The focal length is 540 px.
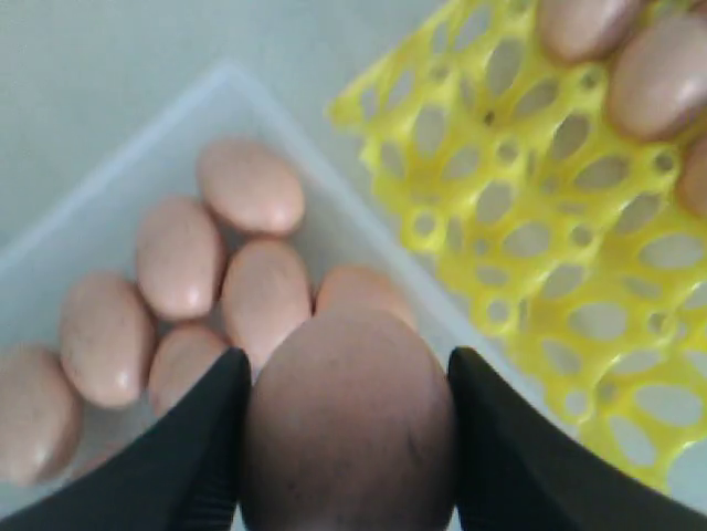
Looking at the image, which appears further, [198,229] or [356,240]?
[356,240]

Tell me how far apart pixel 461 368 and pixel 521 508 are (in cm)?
3.4

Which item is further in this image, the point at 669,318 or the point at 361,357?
the point at 669,318

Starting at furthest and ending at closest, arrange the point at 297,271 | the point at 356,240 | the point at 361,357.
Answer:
the point at 356,240 > the point at 297,271 > the point at 361,357

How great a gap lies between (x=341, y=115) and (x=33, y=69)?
17.4 centimetres

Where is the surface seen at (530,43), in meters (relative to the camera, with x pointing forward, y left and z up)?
(0.265, -0.087, 0.096)

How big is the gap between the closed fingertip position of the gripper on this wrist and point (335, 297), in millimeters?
118

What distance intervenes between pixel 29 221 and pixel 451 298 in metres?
0.224

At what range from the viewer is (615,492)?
0.069 metres

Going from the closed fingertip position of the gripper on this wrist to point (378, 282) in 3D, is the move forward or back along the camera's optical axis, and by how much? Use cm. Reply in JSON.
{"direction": "forward", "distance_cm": 11.8}

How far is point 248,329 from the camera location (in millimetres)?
237

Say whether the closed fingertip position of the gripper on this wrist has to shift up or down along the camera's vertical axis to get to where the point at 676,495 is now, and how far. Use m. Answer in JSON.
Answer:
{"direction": "down", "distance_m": 0.084}

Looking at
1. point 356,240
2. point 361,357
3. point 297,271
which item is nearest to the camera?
point 361,357

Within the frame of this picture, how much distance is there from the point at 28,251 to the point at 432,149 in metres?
0.216

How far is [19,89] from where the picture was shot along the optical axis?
0.301 metres

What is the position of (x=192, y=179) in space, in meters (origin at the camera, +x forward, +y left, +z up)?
(0.288, 0.084, 0.033)

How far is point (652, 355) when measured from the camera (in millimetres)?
255

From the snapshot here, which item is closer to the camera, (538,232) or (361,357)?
(361,357)

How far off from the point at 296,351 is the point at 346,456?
0.020 m

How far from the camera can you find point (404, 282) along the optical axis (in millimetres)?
279

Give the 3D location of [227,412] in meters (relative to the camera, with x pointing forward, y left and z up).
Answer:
(0.096, 0.022, -0.030)

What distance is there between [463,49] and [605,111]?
0.241 ft

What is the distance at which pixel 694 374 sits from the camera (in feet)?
0.817

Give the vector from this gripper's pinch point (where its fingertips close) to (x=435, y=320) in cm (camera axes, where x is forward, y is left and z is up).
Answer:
(15.7, -4.3, -0.7)

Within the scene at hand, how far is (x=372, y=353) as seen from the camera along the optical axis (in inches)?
3.65

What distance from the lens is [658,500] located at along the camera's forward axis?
0.067 meters

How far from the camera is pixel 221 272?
24.8 cm
